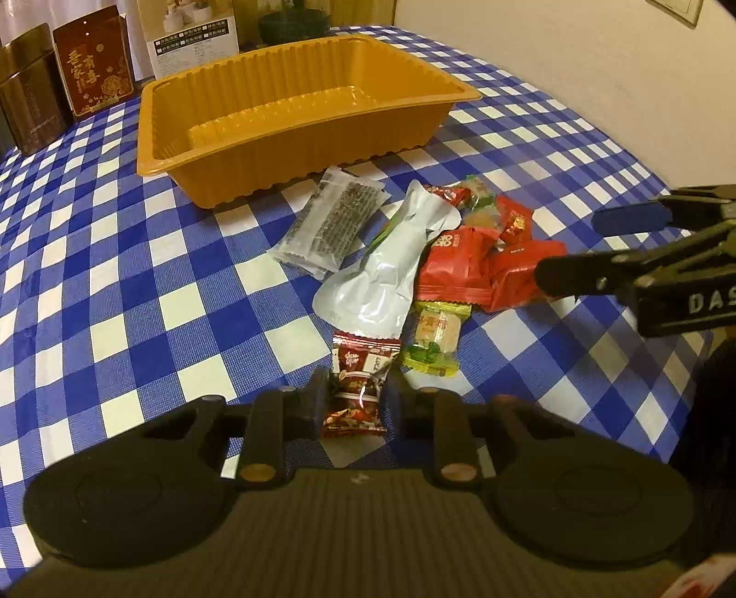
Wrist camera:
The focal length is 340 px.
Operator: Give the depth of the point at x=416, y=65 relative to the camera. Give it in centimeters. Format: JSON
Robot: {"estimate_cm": 28.5}
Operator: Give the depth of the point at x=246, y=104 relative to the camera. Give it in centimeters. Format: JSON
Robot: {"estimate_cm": 33.2}
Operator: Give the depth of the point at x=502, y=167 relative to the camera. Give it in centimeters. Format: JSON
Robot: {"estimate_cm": 29.0}
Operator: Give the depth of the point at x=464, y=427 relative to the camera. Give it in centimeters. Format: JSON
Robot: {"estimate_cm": 7.7}
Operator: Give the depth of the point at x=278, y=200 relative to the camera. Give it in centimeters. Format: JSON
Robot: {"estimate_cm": 24.9}
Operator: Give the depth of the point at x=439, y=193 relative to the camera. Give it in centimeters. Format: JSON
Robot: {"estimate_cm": 23.2}
